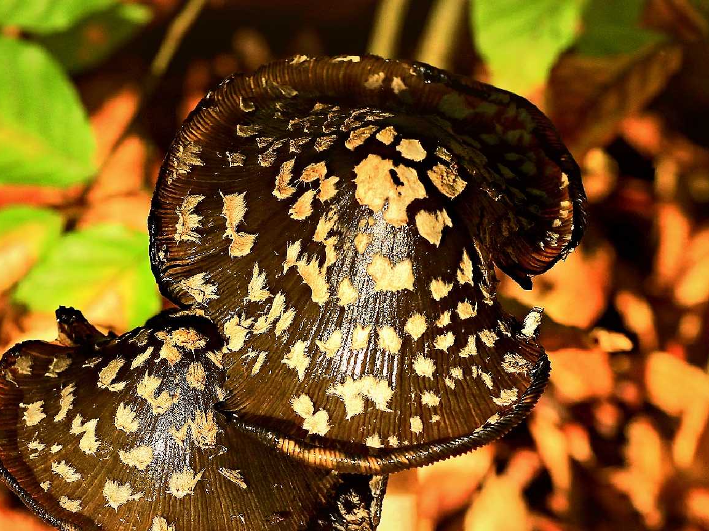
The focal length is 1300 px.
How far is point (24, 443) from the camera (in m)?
0.223
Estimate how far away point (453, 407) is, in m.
0.207
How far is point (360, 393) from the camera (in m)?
0.207
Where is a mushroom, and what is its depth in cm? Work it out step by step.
Position in the image: (365, 252)
Edge pixels: (257, 71), (481, 440)
Size in the image = sqrt((481 - 257)^2 + (440 - 71)^2) = 432 px
Actual size ≈ 7.0 cm
Distance from the camera = focal length * actual size / size in the image = 1300 * 7.0 / 432 = 21.1 cm
